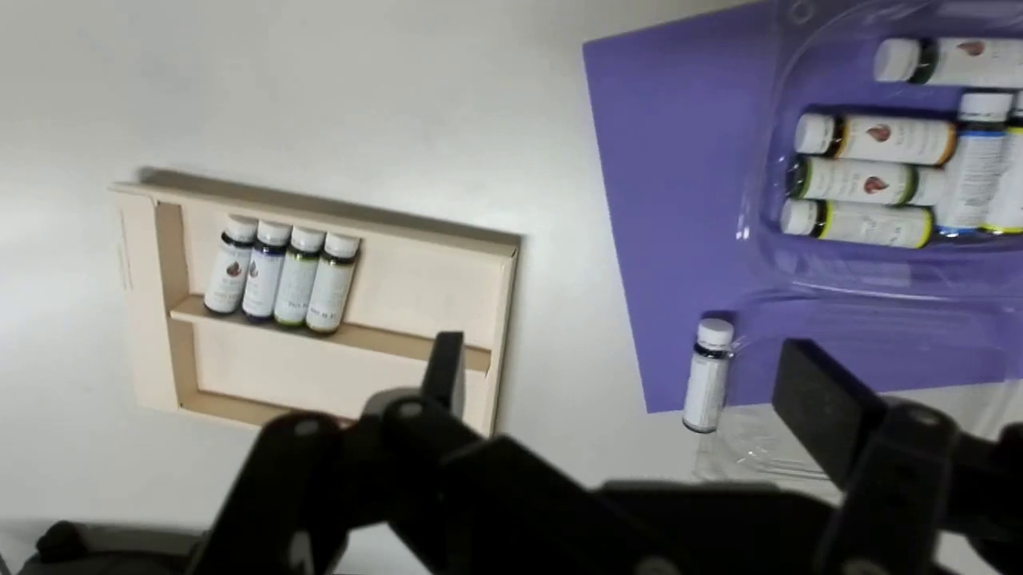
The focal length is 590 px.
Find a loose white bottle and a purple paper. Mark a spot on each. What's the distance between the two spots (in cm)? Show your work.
Loose white bottle: pixel (706, 379), depth ≈ 39.4 cm
Purple paper: pixel (672, 160), depth ≈ 36.6 cm
Difference in the image plane ≈ 14.4 cm
Depth difference = 39.4 - 36.6 = 2.8 cm
Straight-line distance = sqrt(difference in the image plane^2 + depth difference^2) = sqrt(14.4^2 + 2.8^2) = 14.7 cm
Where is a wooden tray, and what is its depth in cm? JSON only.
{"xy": [427, 283], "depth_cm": 42.1}
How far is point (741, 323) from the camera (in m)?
0.398
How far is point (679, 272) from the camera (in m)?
0.391
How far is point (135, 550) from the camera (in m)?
0.572
